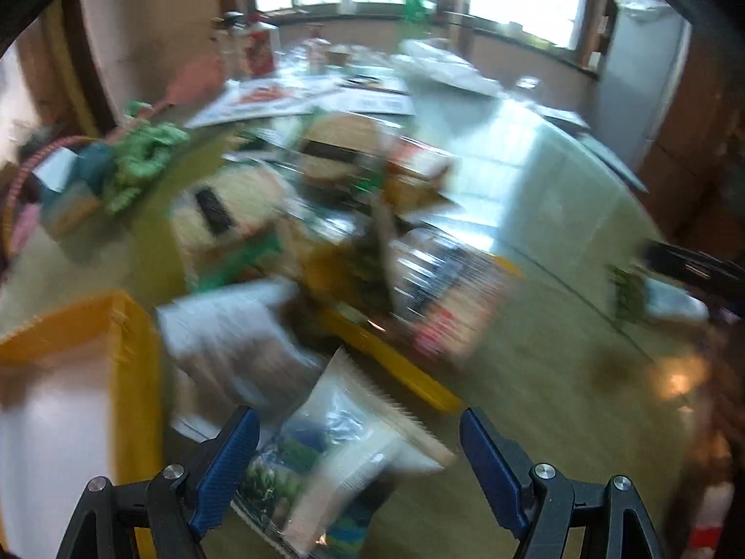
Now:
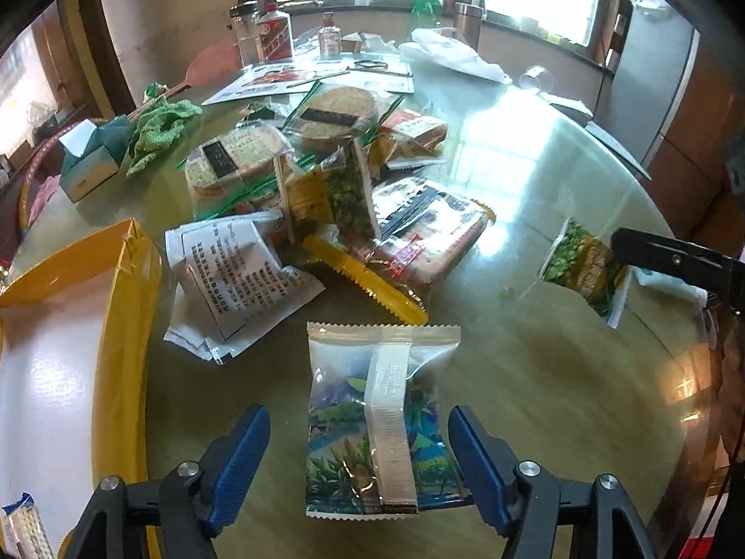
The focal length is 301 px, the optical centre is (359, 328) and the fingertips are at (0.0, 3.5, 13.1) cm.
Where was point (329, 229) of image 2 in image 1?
[347, 304]
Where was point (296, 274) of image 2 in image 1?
[317, 364]
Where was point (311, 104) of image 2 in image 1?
[309, 135]
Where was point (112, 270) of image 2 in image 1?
[103, 341]
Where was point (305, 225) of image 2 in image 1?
[321, 299]
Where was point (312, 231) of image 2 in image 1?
[327, 304]
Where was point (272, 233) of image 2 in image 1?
[286, 313]
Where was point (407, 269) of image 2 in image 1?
[436, 350]
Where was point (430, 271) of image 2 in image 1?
[462, 353]
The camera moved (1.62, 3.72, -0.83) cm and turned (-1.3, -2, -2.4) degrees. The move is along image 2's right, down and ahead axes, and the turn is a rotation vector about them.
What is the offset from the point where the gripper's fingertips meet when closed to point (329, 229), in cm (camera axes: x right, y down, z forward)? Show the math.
In image 1: (347, 304)
Lens distortion: small
Without the rotation = (347, 304) rotated by (1.3, 2, 2.4) degrees = (359, 297)
Shift in y = 297 - 229 = 68 px
Pixels from centre = 297 - 328 = -31 px
Depth = (focal length * move down - pixels from centre * move ahead) / shift = (301 * 3.72 - (-31) * (-0.83)) / 68 = (1119.72 - 25.73) / 68 = 1093.99 / 68 = 16.1 cm
Right of the camera: about -1.6 cm
Down from the camera: about -5.5 cm
From the fingertips = (right, down, depth) - fingertips = (-1.6, -5.5, 16.1) - (0.0, 3.5, 13.1) = (-1.6, -9.0, 3.0) cm
Between the fingers? no
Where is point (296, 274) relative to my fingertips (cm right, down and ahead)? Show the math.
In image 1: (317, 364)
Lens distortion: small
Without the rotation = (317, 364) rotated by (1.3, 2, 2.4) degrees = (326, 355)
Shift in y = 355 - 274 = 81 px
Pixels from centre = 355 - 328 = 27 px
Depth = (focal length * move down - pixels from centre * move ahead) / shift = (301 * 3.72 - 27 * (-0.83)) / 81 = (1119.72 - (-22.41)) / 81 = 1142.13 / 81 = 14.1 cm
Right of the camera = (x - centre x) * depth / focal length = (296 - 359) * 14.1 / 301 = -3.0 cm
Down from the camera = (y - centre y) * depth / focal length = (274 - 328) * 14.1 / 301 = -2.5 cm
From the fingertips = (right, down, depth) - fingertips = (-3.0, -2.5, 14.1) - (0.0, 3.5, 13.1) = (-3.0, -6.0, 1.0) cm
Between the fingers? no
